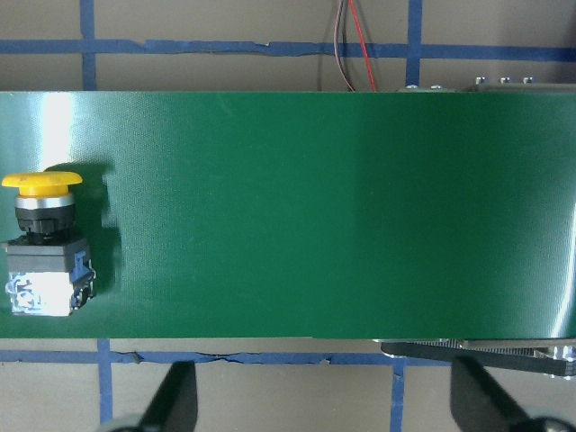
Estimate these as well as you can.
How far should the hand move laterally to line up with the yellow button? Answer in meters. Left 0.148 meters
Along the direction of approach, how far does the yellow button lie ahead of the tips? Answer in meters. 0.075 meters
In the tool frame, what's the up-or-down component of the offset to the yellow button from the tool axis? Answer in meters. Up 0.034 meters
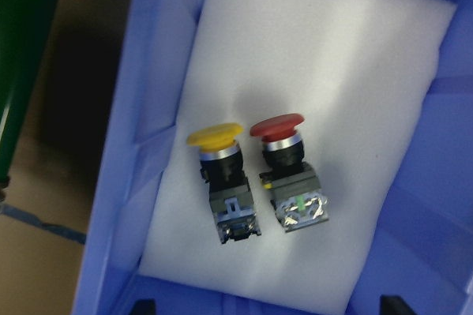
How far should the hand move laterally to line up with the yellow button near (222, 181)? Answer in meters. Left 0.023 meters
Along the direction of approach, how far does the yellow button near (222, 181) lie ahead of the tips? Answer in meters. 0.095 meters
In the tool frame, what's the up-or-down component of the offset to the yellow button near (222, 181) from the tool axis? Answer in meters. Up 0.041 meters
